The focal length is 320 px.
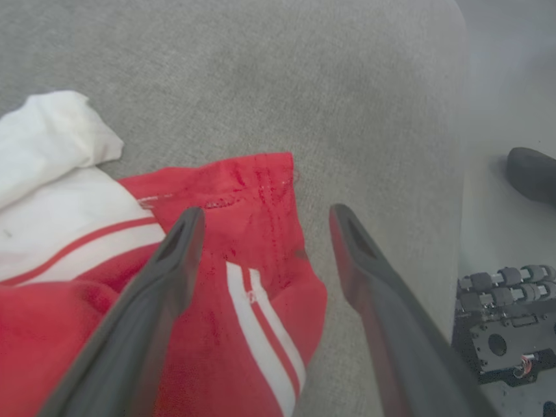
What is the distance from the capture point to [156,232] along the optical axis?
0.14 metres

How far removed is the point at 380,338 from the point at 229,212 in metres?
0.10

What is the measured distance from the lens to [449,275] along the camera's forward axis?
185 millimetres

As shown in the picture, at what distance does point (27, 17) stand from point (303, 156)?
18.2 cm

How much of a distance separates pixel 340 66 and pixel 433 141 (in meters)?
0.08

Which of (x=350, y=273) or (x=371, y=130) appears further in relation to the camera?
(x=371, y=130)

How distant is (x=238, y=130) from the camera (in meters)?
0.17

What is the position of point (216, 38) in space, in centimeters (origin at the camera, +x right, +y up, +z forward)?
(-3.9, 11.0, 19.8)

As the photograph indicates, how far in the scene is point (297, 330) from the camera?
14.0cm

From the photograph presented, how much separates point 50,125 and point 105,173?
0.03 meters

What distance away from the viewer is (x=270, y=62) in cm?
20.0

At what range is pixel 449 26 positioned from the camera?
0.28 m

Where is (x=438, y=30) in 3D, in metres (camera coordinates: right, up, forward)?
(0.144, 0.160, 0.270)

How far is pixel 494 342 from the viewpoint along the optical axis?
36.7 centimetres

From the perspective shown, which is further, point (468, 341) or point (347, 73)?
point (468, 341)

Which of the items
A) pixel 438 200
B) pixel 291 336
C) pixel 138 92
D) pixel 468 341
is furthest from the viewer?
pixel 468 341

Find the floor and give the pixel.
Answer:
(516, 67)

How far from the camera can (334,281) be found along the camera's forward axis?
0.16m
